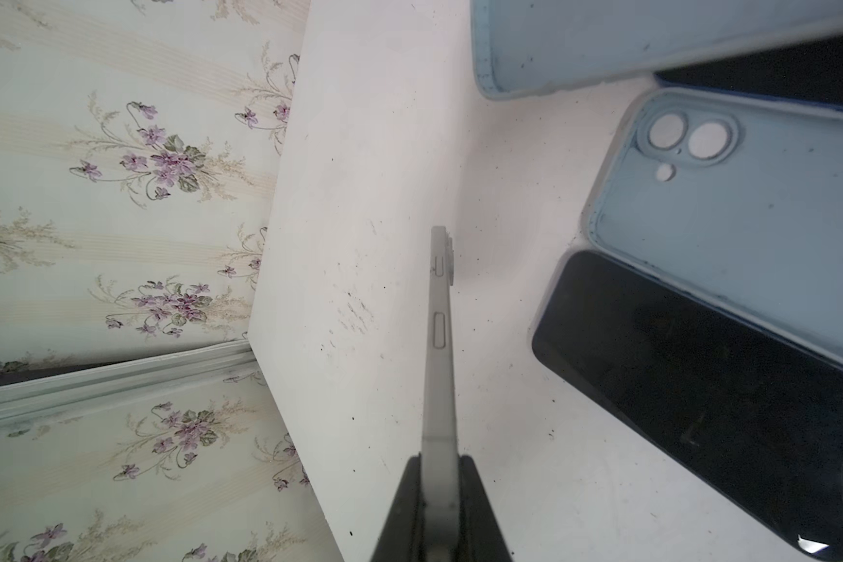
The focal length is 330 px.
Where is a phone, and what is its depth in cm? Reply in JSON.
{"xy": [796, 438], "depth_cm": 13.3}
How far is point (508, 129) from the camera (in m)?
0.215
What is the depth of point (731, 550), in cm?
15.6
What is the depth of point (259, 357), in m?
0.576
